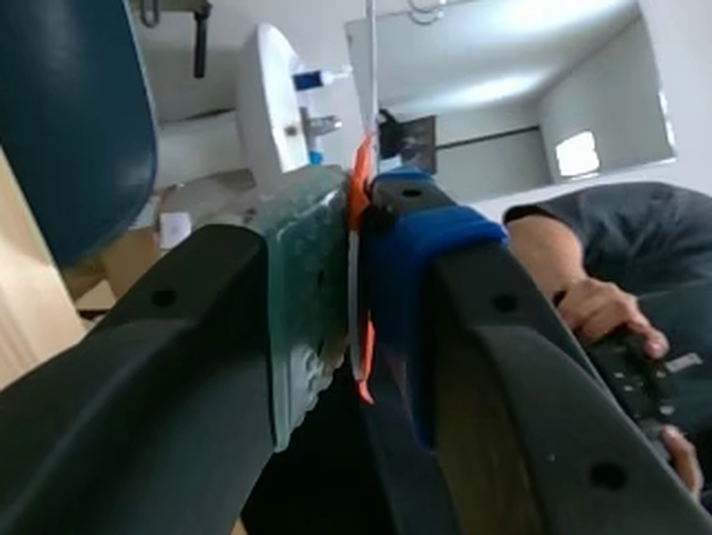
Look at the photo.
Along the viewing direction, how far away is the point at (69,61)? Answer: 56.4cm
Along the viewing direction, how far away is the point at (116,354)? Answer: 7.8cm
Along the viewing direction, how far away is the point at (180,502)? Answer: 8.5cm
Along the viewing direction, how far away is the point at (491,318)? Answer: 8.5cm
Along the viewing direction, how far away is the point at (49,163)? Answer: 57.0cm
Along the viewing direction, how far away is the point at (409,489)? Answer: 98.3cm
